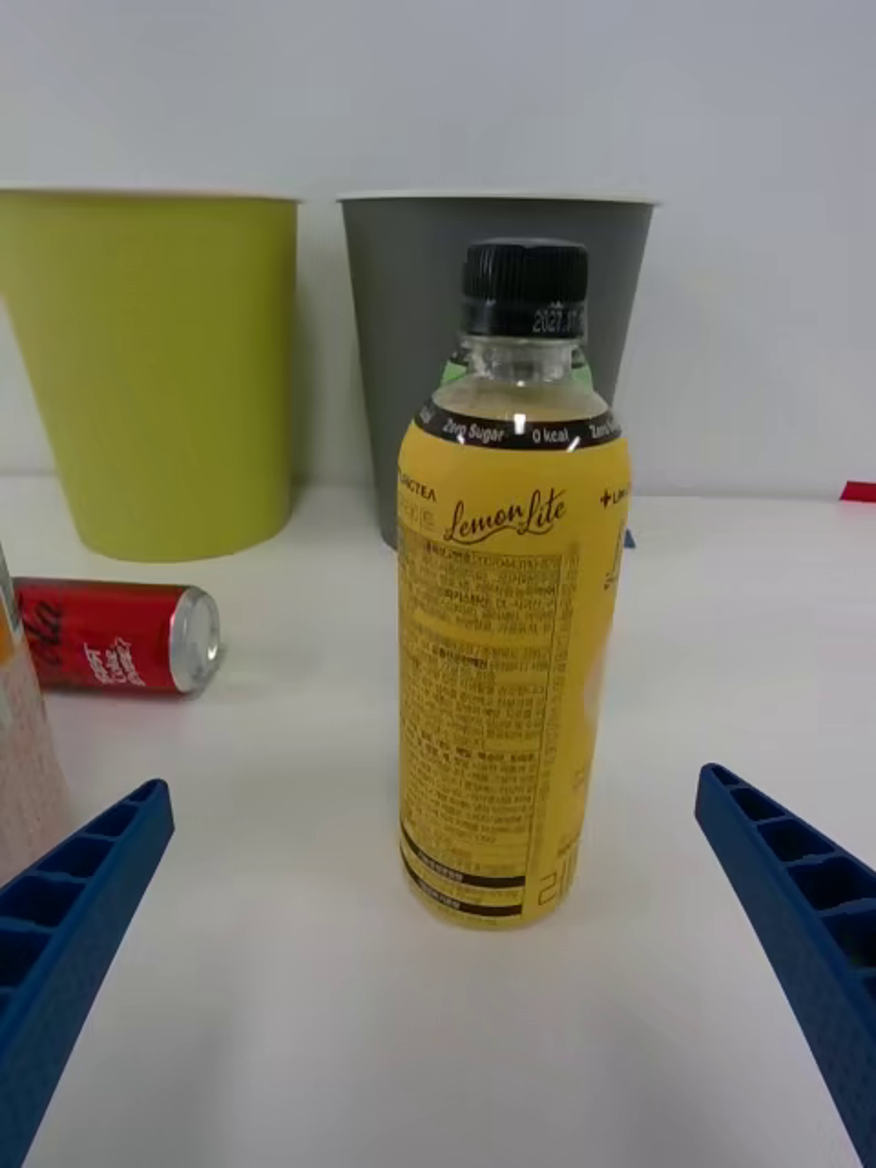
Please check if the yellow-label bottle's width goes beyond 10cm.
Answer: nope
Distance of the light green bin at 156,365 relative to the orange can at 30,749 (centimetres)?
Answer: About 27.5cm, straight-line.
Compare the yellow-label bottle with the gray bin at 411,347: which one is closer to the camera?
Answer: The yellow-label bottle is nearer the lens.
